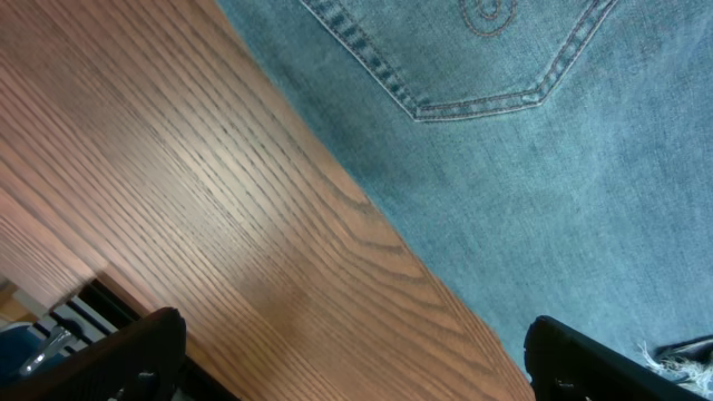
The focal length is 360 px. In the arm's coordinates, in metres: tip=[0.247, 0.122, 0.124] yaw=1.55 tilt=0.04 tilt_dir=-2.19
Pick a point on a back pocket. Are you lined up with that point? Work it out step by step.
Back pocket: at (469, 59)
Spot straight below the gripper: (364, 163)
Error right in the picture ≈ 0.054 m
Error up in the picture ≈ 0.059 m
Picture right, in the arm's axes = (cos(yaw), sin(yaw)) = (cos(1.55), sin(1.55)) = (0.021, 1.000)
Picture up, in the arm's axes = (-sin(yaw), cos(yaw)) = (-1.000, 0.021)
Move = error right · picture right + error up · picture up = 0.054 · (0.021, 1.000) + 0.059 · (-1.000, 0.021) = (-0.058, 0.055) m
Target = tip + move = (0.247, 0.122) + (-0.058, 0.055) = (0.189, 0.177) m
Length of the move = √((-0.058)² + 0.055²) = 0.080 m
Lined up (within 0.02 m)? 0.080 ≥ 0.02, so no
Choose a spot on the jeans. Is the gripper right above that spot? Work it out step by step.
Jeans: at (508, 113)
Spot straight below the gripper: (364, 163)
Error right in the picture ≈ 0.079 m
Error up in the picture ≈ 0.032 m
Picture right, in the arm's axes = (cos(yaw), sin(yaw)) = (cos(1.55), sin(1.55)) = (0.021, 1.000)
Picture up, in the arm's axes = (-sin(yaw), cos(yaw)) = (-1.000, 0.021)
Move = error right · picture right + error up · picture up = 0.079 · (0.021, 1.000) + 0.032 · (-1.000, 0.021) = (-0.030, 0.080) m
Target = tip + move = (0.247, 0.122) + (-0.030, 0.080) = (0.217, 0.202) m
Length of the move = √((-0.030)² + 0.080²) = 0.085 m
Lined up (within 0.02 m)? 0.085 ≥ 0.02, so no
